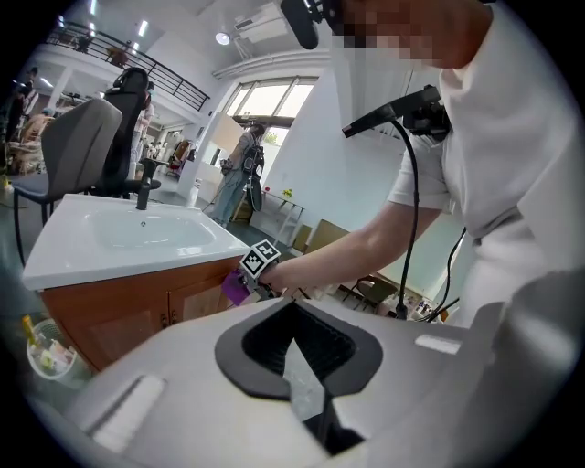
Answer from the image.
depth to pixel (304, 207) ... 8.7 feet
depth to pixel (353, 138) ... 7.5 feet
depth to pixel (335, 162) ... 8.0 feet
